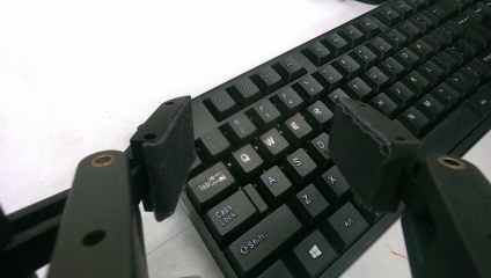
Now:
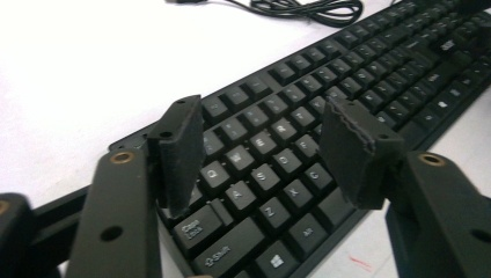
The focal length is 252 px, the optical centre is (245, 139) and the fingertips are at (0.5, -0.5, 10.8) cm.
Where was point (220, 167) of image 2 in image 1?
[253, 150]
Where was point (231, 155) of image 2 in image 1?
[264, 139]
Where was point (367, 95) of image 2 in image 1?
[412, 76]
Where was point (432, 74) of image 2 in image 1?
[488, 53]
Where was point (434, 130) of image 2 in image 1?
[488, 116]
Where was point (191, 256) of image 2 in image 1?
[225, 243]
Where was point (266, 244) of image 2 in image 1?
[304, 234]
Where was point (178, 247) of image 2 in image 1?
[211, 233]
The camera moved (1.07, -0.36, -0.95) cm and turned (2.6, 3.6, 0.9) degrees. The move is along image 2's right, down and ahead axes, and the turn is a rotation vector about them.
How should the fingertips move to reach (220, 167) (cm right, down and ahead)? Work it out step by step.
Match in image 1: (253, 150)
Lens distortion: small
With the camera's turn undone = (253, 150) rotated by (-2.6, -3.6, -0.9) degrees = (237, 161)
Parallax in x = 237 - 220 = 17 px
Pixels from centre = 237 - 245 = -8 px
Depth = (focal length * move right - pixels from centre * move ahead) / parallax = (252 * 1.07 - (-8) * (-0.95)) / 17 = (269.64 - 7.6) / 17 = 262.04 / 17 = 15.4 cm
Right of the camera = (x - centre x) * depth / focal length = (220 - 245) * 15.4 / 252 = -1.5 cm
Down from the camera = (y - centre y) * depth / focal length = (167 - 139) * 15.4 / 252 = 1.7 cm
Offset = (right, down, depth) - fingertips = (-1.5, 1.7, 15.4) - (0.5, -0.5, 10.8) = (-2.0, 2.2, 4.6) cm
Between the fingers? no
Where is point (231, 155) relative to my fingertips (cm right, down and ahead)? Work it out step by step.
Match in image 1: (264, 139)
Lens distortion: small
With the camera's turn undone = (264, 139) rotated by (-2.6, -3.6, -0.9) degrees = (248, 150)
Parallax in x = 248 - 231 = 17 px
Pixels from centre = 248 - 245 = 3 px
Depth = (focal length * move right - pixels from centre * move ahead) / parallax = (252 * 1.07 - 3 * (-0.95)) / 17 = (269.64 - (-2.85)) / 17 = 272.49 / 17 = 16.0 cm
Right of the camera = (x - centre x) * depth / focal length = (231 - 245) * 16.0 / 252 = -0.9 cm
Down from the camera = (y - centre y) * depth / focal length = (155 - 139) * 16.0 / 252 = 1.0 cm
Offset = (right, down, depth) - fingertips = (-0.9, 1.0, 16.0) - (0.5, -0.5, 10.8) = (-1.4, 1.5, 5.2) cm
Between the fingers? no
